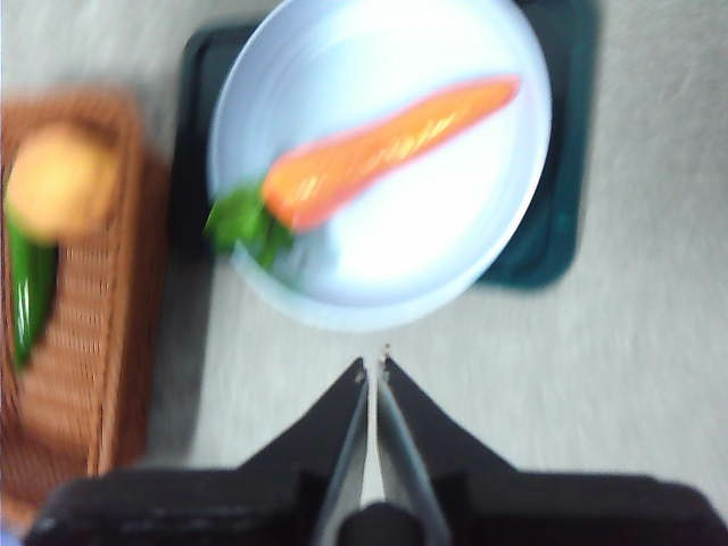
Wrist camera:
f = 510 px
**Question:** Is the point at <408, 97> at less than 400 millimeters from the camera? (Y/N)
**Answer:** Y

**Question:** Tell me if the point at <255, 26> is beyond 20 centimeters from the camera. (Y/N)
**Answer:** Y

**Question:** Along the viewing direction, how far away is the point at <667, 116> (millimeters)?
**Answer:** 241 millimeters

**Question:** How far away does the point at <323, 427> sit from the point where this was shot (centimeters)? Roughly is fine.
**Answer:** 9 centimeters

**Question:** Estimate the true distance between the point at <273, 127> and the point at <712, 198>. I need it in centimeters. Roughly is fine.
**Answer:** 24 centimeters

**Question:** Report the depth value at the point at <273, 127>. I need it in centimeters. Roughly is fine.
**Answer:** 32 centimeters

